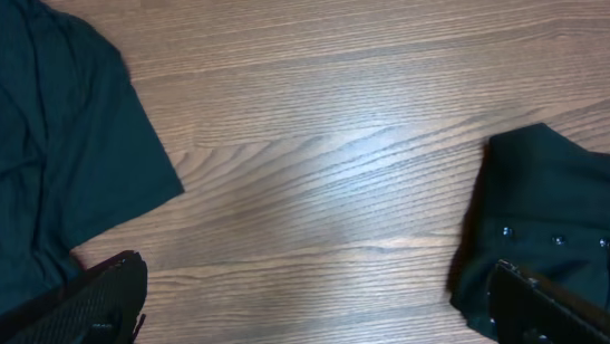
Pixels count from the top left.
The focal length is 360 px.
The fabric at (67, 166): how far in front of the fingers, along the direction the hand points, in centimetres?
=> About 26.2 cm.
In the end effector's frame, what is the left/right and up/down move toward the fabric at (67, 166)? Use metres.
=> Left 0.270 m, down 0.119 m.
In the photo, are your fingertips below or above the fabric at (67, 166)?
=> Below.
